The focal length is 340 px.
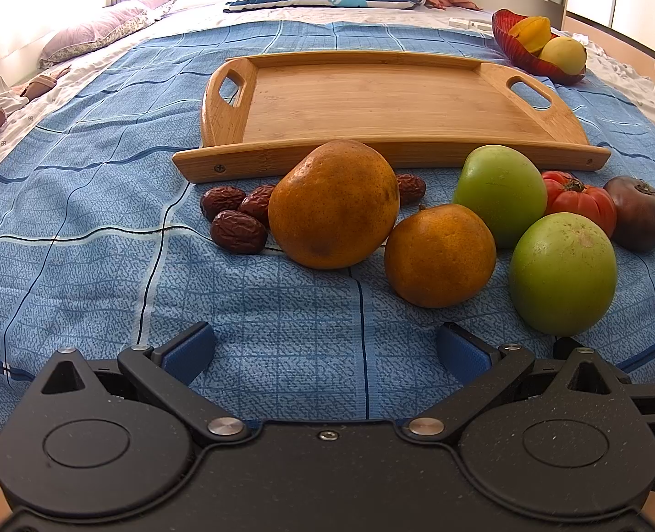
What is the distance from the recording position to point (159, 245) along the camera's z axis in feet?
0.584

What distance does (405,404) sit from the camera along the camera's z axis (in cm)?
13.1

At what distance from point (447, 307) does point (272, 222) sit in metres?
0.093

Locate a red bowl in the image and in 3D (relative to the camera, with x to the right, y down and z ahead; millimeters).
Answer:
(520, 54), at (351, -375, 456)

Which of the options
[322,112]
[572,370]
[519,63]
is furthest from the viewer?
[519,63]

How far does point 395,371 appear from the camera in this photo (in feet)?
0.457

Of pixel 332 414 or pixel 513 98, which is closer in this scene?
pixel 332 414

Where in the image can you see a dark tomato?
[637, 212]

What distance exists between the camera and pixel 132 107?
34.3 centimetres

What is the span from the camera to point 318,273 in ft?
0.543

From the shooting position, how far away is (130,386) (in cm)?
8.2

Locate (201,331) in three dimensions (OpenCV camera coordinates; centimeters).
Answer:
(-5.0, 2.6, 12.9)

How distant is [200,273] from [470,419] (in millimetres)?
144

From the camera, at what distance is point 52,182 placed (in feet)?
0.764

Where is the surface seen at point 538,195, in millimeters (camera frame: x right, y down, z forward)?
(120, -38, 164)

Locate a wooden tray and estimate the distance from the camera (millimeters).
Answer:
(376, 102), 306 millimeters

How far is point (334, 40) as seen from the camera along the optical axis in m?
0.495

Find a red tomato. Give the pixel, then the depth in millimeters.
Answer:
[582, 201], 162 millimeters

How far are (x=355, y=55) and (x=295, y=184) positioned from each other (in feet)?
1.110

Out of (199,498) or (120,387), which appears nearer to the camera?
(199,498)

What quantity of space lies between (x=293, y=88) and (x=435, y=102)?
5.96 inches
